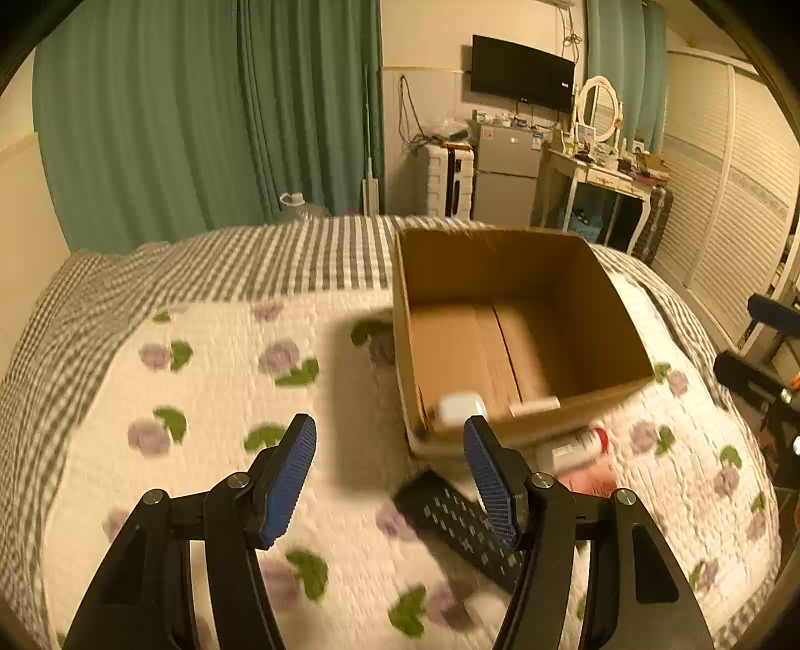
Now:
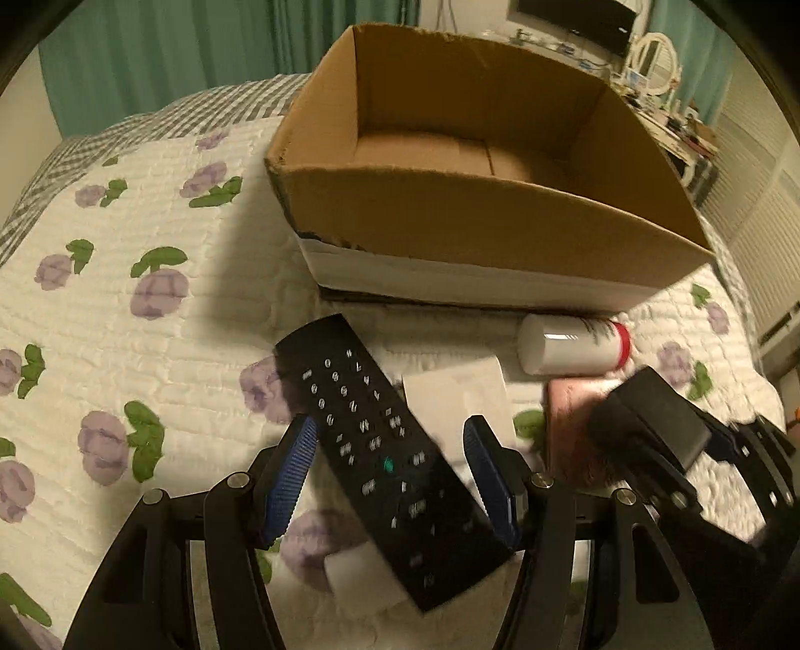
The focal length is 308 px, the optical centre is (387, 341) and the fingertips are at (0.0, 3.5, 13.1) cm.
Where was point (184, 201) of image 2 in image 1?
[266, 378]
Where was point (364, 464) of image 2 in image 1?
[479, 550]
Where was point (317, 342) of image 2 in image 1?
[424, 489]
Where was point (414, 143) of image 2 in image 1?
[444, 317]
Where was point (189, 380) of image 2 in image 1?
[336, 527]
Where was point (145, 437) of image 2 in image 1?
[310, 570]
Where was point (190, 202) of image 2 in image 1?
[274, 380]
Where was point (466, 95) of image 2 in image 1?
[479, 274]
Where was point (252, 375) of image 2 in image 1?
[382, 516]
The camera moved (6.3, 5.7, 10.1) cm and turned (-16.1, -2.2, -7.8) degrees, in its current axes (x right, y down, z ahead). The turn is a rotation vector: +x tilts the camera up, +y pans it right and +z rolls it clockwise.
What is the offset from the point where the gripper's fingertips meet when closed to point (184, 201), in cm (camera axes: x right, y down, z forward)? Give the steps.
In image 1: (266, 378)
Lens distortion: too large to triangulate
Depth by eye ≈ 20.0 cm
Right of the camera ≈ -17.3 cm
Down from the camera ≈ -12.0 cm
From the fingertips = (right, down, depth) - fingertips = (-17.3, -12.0, 20.0) - (0.0, 3.5, 13.1) = (-17.3, -15.5, 6.9) cm
Would closing now pinch that exact spot? no
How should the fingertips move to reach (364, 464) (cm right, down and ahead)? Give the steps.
In image 1: (479, 550)
Lens distortion: too large to triangulate
Depth by eye ≈ 11.5 cm
Right of the camera ≈ -0.9 cm
Down from the camera ≈ 4.9 cm
From the fingertips = (right, down, depth) - fingertips = (-0.9, 4.9, 11.5) - (0.0, 3.5, 13.1) = (-0.9, 1.4, -1.6) cm
Would closing now pinch that exact spot? yes
